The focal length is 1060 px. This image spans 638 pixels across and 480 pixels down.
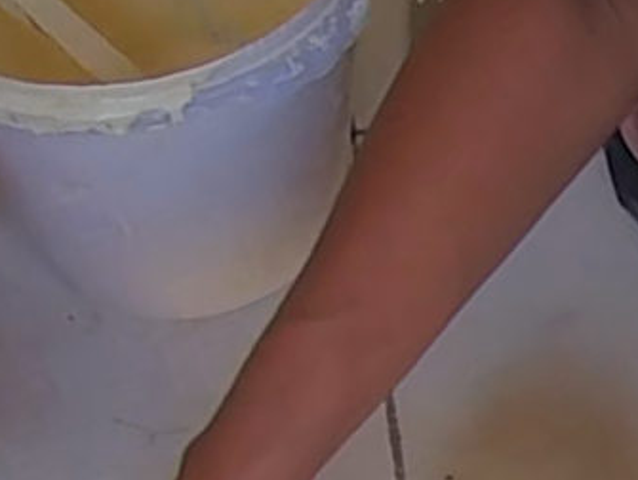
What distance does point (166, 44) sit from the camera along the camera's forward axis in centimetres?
62.9

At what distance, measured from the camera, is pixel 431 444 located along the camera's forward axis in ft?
1.671

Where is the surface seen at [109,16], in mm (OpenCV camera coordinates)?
(-118, -126, 599)

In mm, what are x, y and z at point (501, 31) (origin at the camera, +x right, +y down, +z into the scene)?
(56, -64, 328)

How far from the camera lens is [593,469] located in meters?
0.499

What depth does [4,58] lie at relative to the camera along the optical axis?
545 mm

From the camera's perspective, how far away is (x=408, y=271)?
0.320 metres

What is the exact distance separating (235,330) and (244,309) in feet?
0.042

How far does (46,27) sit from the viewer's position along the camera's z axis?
0.478 m

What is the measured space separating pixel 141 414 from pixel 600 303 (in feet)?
0.792

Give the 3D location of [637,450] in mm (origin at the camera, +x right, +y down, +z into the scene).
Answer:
(150, 99, 503)

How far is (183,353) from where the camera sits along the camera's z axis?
1.780 feet

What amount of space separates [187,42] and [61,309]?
0.180 meters

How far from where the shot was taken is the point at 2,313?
56.2 cm

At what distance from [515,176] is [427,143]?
0.032 m

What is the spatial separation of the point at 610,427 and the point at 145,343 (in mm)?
235

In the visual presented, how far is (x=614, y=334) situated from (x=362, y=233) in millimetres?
268

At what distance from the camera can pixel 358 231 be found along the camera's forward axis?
317 millimetres
